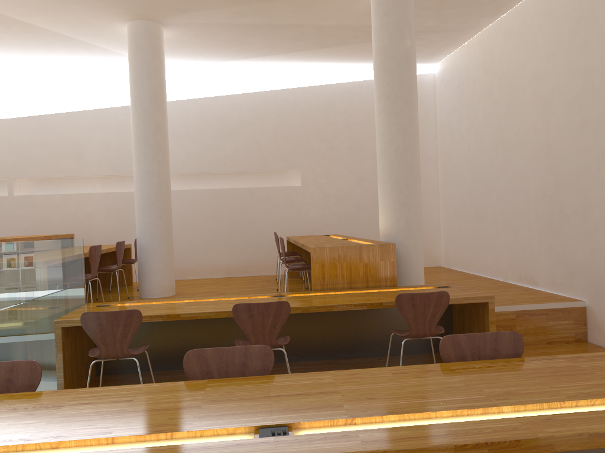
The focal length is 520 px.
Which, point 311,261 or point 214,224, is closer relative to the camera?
point 311,261

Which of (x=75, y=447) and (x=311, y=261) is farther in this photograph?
(x=311, y=261)

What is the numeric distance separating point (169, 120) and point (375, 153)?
3.24m

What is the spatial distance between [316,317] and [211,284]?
10.0 feet

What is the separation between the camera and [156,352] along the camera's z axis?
4.41 metres

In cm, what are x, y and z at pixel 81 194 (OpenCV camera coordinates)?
(-333, -49, 791)

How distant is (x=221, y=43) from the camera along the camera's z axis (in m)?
6.94

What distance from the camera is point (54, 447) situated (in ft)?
5.13

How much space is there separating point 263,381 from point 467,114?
6.12m

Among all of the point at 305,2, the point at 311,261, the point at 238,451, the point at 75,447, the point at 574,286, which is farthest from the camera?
the point at 305,2

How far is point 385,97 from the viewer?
16.8ft

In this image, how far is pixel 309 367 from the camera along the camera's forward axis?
14.3 ft

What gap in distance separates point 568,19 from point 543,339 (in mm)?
3002

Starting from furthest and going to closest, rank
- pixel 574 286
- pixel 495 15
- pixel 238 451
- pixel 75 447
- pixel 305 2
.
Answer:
pixel 495 15, pixel 305 2, pixel 574 286, pixel 75 447, pixel 238 451

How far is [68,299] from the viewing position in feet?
13.3

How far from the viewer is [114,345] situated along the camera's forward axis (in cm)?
342

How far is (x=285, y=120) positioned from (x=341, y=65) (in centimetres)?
123

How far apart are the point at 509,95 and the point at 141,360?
488cm

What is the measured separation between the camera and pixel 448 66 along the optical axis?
7.85 meters

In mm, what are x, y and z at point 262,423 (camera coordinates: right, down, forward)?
(-125, 618, 1643)

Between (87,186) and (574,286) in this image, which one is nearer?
(574,286)

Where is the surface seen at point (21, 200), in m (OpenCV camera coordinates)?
(-4.20, -0.38, 7.83)

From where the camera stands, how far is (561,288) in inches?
205
